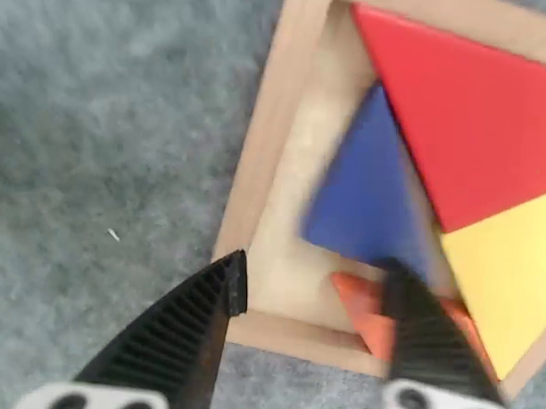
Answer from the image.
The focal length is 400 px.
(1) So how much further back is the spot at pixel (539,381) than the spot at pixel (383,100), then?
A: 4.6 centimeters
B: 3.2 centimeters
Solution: A: 4.6 centimeters
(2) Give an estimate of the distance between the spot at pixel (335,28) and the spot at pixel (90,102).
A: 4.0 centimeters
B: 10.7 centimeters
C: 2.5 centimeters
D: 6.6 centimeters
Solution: D: 6.6 centimeters
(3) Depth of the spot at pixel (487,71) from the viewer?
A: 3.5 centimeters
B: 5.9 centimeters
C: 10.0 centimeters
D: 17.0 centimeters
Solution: C: 10.0 centimeters
